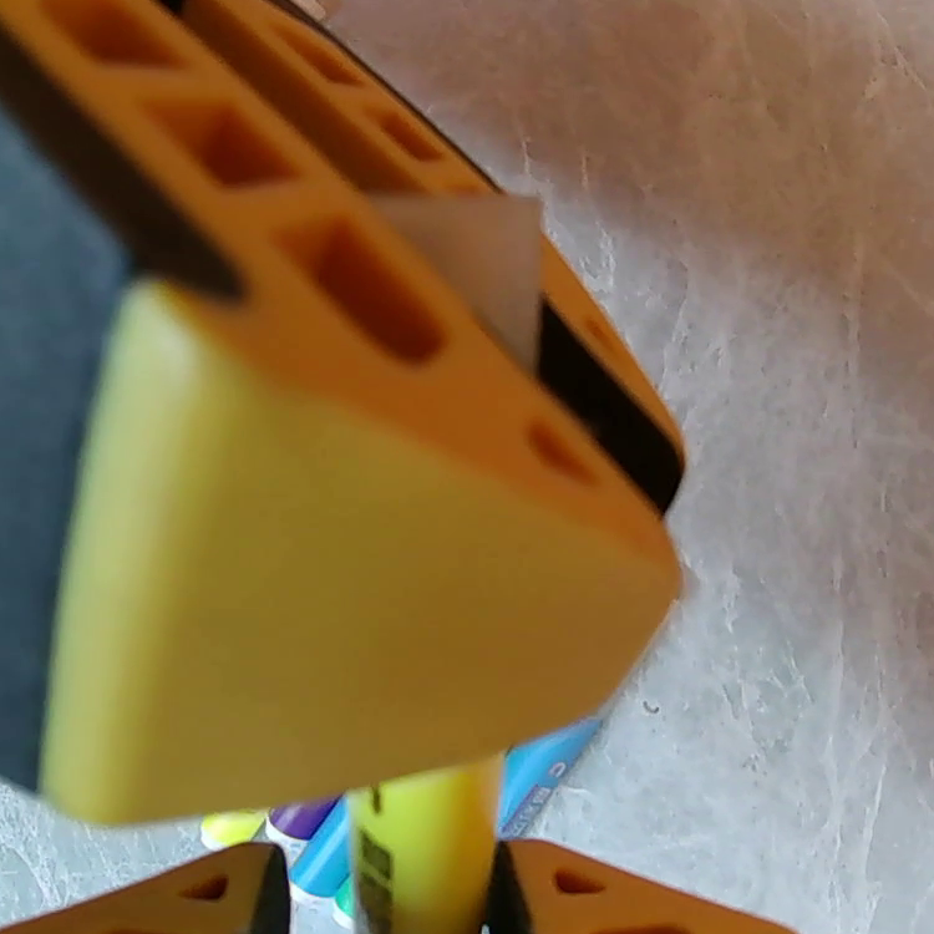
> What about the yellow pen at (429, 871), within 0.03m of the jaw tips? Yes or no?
Yes
